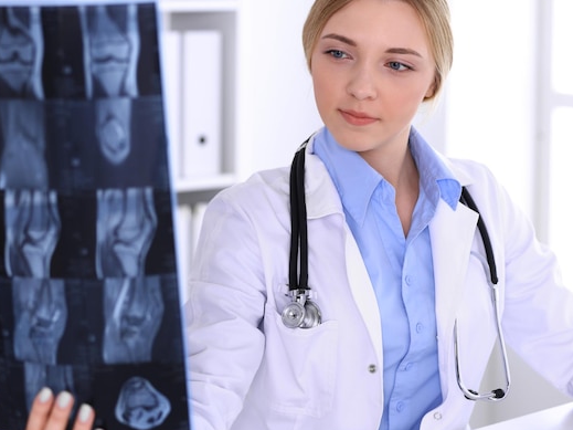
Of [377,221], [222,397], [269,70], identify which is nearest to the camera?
[222,397]

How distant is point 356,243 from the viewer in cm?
136

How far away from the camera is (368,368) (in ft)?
4.41

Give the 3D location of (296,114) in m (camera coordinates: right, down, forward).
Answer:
(0.03, -0.26, 2.59)

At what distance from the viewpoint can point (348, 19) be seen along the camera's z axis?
1360 millimetres

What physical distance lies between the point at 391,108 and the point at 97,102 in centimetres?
63

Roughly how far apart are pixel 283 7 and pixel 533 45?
627 mm

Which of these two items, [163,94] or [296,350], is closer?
[163,94]

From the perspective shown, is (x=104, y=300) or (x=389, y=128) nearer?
(x=104, y=300)

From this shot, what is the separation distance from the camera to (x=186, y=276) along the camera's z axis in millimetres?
2342

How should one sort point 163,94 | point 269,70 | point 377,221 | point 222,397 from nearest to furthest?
1. point 163,94
2. point 222,397
3. point 377,221
4. point 269,70

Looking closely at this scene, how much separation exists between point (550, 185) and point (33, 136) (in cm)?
185

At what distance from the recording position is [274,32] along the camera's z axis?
2529 mm

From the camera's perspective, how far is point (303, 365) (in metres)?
1.34

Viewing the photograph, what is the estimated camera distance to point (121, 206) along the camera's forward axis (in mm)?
809

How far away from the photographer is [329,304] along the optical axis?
53.2 inches

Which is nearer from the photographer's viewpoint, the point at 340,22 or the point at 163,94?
the point at 163,94

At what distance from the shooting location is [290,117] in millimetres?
2582

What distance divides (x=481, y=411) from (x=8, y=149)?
1.81 meters

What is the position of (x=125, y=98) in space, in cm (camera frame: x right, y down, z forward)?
(-13, -9, 79)

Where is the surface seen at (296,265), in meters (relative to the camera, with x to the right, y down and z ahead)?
(0.01, 0.07, 1.32)

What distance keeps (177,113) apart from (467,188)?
2.70ft

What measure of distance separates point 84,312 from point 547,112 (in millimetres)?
1828
